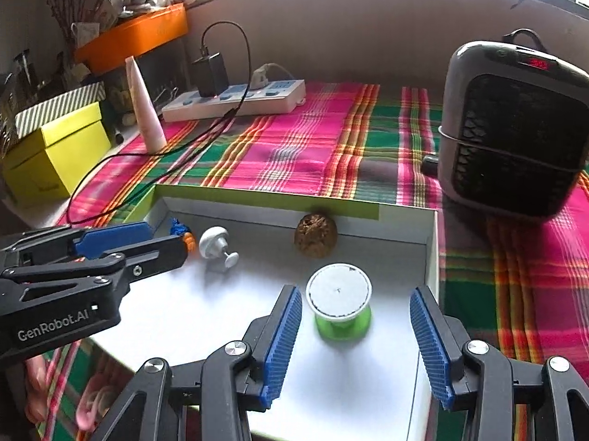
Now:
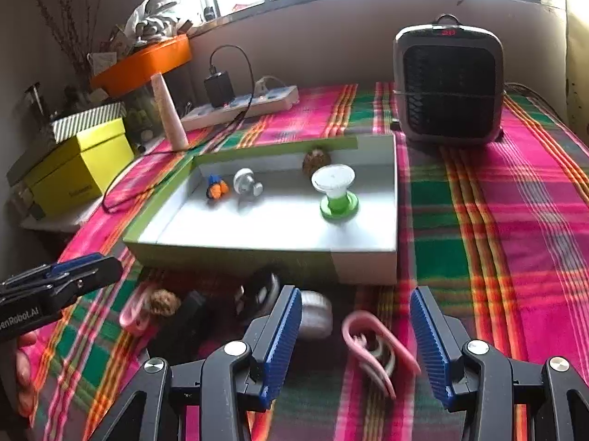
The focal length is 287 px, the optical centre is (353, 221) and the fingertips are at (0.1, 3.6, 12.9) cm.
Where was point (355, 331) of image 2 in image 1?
out of view
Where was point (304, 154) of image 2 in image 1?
[299, 217]
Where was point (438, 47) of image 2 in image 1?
[522, 84]
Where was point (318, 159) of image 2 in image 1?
[318, 233]
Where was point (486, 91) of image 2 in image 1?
[568, 162]
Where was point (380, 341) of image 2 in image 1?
out of view
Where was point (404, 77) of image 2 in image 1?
[462, 117]
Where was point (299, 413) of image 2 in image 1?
out of view
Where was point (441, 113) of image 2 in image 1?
[501, 179]
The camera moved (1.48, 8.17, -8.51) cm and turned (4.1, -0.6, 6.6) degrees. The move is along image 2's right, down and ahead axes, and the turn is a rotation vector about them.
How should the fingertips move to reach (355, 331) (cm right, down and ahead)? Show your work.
Same point in image 1: out of view, so can't triangulate
Estimated depth ≈ 14.9 cm
Right of the camera ≈ 0.1 cm
Down from the camera ≈ 6.1 cm
From the fingertips = (right, down, depth) - fingertips = (0.1, 6.1, 14.9) - (0.1, 3.6, 12.9) = (0.0, 2.5, 2.0) cm
Between the fingers? no
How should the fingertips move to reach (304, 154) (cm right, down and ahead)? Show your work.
Same point in image 1: (299, 217)
Lens distortion: small
Corrected for the turn = (299, 217) rotated by (-4.1, 0.6, -6.6) degrees = (303, 244)
Shift in y = 244 - 154 = 90 px
Pixels from centre = 244 - 221 = 23 px
Depth = (focal length * move down - pixels from centre * move ahead) / shift = (287 * 8.17 - 23 * (-8.51)) / 90 = (2344.79 - (-195.73)) / 90 = 2540.52 / 90 = 28.2 cm
Right of the camera = (x - centre x) * depth / focal length = (304 - 353) * 28.2 / 287 = -4.8 cm
Down from the camera = (y - centre y) * depth / focal length = (154 - 221) * 28.2 / 287 = -6.6 cm
From the fingertips = (right, down, depth) - fingertips = (-4.8, -6.6, 28.2) - (0.1, 3.6, 12.9) = (-4.9, -10.2, 15.3) cm
Between the fingers? no
